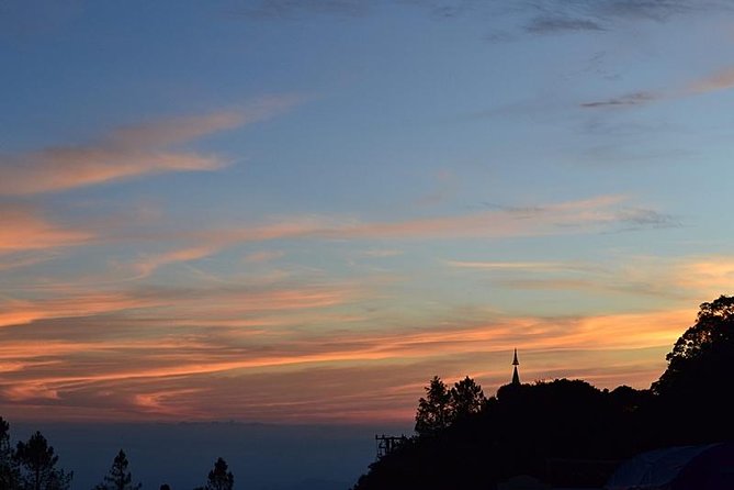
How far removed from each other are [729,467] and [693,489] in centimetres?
125

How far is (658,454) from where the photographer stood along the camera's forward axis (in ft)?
131

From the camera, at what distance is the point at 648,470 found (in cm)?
3884

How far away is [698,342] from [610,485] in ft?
126

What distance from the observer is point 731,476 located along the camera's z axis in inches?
1396

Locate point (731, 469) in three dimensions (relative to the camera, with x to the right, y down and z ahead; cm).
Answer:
(1099, 677, 3559)

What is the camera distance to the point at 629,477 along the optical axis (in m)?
40.7

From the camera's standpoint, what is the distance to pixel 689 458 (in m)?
36.2

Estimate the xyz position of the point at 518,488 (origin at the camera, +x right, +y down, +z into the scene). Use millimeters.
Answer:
(6444, 10344, 50219)

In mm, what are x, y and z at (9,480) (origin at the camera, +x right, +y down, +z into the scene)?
(-16180, 10646, 53375)

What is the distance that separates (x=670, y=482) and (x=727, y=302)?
150 feet

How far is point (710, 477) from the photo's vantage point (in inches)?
1400

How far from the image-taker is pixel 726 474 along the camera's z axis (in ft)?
117

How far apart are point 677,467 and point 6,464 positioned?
1976 inches

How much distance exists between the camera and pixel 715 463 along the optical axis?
117ft

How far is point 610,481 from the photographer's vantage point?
43.2 meters

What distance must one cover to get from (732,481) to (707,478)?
0.73 m
